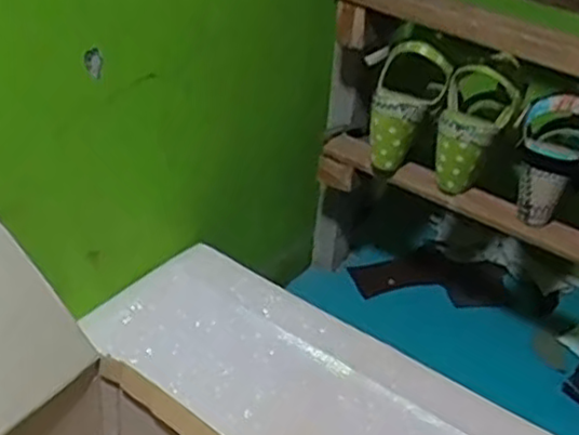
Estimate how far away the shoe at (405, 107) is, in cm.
85.2
